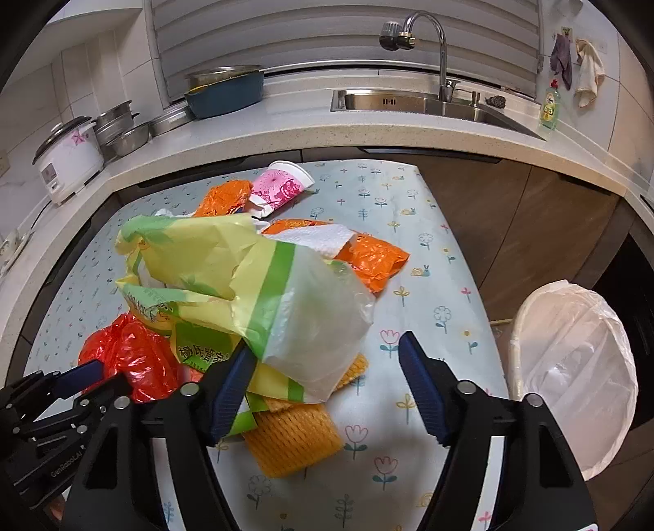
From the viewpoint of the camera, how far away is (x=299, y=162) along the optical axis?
444 mm

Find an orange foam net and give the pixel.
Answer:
[290, 441]

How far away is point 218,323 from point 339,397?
111 millimetres

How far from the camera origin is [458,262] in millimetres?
235

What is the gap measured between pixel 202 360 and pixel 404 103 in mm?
935

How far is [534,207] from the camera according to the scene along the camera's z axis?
46.8 cm

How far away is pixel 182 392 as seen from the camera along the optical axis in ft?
0.23

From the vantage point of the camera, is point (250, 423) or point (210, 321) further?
point (250, 423)

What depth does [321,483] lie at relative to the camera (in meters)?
0.12

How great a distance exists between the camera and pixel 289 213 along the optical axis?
0.32m

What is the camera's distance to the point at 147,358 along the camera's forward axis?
0.440 ft

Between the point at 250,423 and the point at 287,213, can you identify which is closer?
the point at 250,423

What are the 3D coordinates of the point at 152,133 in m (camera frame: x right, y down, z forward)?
(-0.620, -0.499, 0.629)

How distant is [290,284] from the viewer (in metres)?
0.10

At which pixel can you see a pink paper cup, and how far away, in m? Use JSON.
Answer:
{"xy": [282, 188], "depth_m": 0.306}

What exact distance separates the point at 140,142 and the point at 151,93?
1.297ft

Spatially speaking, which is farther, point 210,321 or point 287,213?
point 287,213

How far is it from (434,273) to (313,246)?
0.399ft

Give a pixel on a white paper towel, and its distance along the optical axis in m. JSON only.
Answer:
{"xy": [319, 237], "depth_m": 0.195}

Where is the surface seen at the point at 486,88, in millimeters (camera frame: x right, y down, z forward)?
(633, -749, 655)
